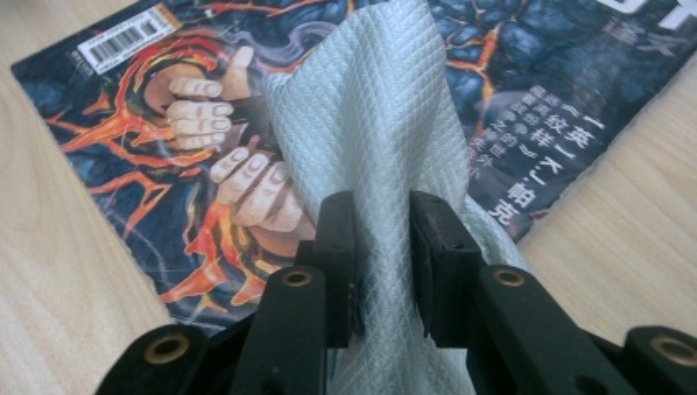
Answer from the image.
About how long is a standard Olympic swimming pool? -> 50 metres
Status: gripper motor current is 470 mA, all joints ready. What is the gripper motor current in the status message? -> The gripper motor current is 470 mA.
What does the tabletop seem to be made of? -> Light-coloured wood or wood laminate
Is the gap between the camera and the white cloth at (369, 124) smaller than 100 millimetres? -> yes
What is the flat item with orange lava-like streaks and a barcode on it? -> It looks like a magazine or book with an illustrated cover.
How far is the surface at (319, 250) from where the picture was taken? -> 71 millimetres
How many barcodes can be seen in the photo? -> There is one barcode.
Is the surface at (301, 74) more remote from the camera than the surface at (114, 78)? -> no
